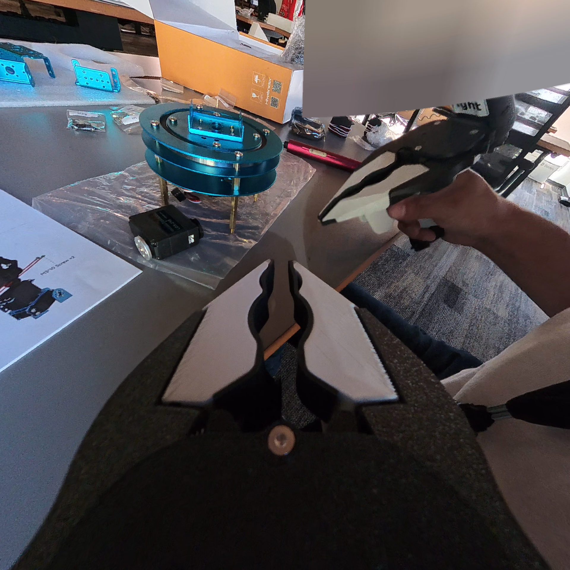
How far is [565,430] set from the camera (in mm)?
155

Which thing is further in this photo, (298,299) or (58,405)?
(58,405)

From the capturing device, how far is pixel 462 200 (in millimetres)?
233

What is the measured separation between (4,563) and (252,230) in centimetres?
24.1

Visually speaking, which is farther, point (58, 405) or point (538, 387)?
point (538, 387)

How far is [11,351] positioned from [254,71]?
545mm

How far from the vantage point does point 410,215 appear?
0.242 meters

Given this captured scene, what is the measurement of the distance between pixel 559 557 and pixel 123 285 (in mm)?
303

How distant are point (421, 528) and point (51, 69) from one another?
2.018ft

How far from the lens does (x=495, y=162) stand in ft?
5.638

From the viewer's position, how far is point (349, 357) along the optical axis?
0.246 feet

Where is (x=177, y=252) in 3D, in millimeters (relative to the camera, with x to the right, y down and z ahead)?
(-93, -28, 206)

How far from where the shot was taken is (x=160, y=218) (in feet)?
0.669

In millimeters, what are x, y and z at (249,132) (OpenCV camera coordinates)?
(-34, -144, 227)

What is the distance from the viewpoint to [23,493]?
0.102 metres

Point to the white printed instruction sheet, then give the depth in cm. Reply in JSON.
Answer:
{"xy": [46, 262], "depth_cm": 17.4}

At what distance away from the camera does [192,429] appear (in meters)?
0.057

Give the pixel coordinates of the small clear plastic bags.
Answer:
[86,120]

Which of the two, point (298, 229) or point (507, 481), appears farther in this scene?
point (298, 229)
